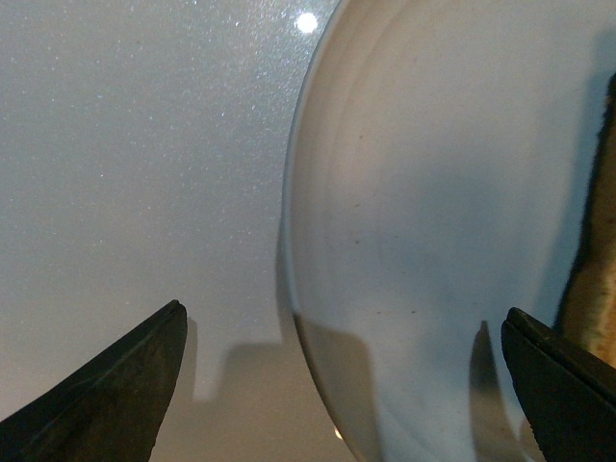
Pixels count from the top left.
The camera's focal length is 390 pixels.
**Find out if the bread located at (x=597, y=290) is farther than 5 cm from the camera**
yes

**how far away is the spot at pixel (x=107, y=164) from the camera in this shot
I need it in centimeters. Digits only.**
11.1

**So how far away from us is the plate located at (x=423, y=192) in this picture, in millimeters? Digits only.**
112

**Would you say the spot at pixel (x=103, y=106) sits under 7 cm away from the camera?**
no

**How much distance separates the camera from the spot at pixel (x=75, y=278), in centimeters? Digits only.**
11.2

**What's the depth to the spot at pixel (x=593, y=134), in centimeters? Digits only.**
11.4

